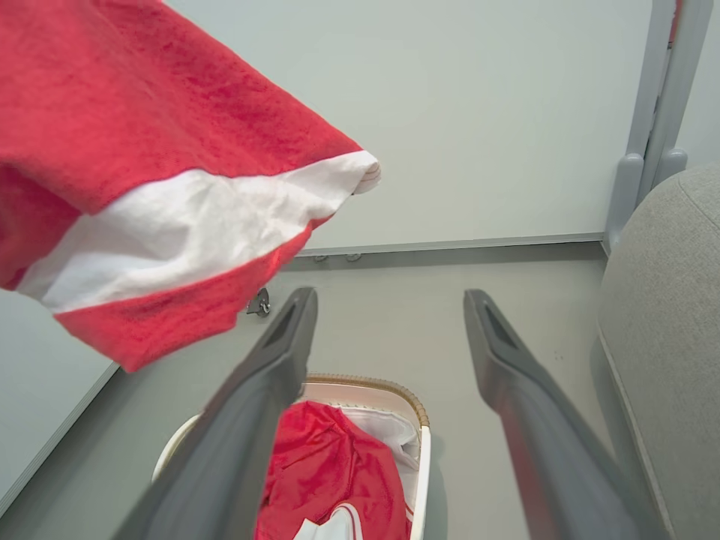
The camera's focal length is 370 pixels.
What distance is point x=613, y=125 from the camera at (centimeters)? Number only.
57.7
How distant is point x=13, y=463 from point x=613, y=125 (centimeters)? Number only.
106.8
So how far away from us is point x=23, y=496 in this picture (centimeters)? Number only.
62.2
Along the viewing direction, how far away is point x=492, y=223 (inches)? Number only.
28.8
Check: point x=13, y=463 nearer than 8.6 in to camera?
no
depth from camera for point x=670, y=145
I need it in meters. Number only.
0.573
